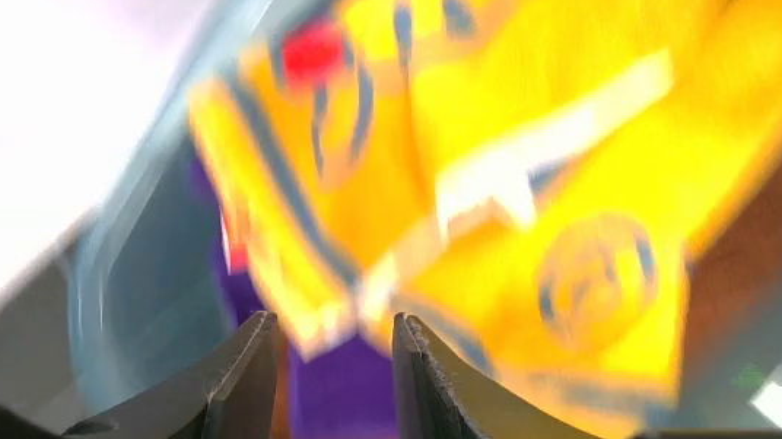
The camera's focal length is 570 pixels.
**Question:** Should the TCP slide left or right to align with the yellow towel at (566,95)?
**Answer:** right

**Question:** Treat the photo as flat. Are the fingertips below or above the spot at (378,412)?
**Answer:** above

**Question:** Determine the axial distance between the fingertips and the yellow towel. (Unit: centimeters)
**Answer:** 9.7

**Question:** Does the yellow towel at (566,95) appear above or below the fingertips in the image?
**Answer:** above

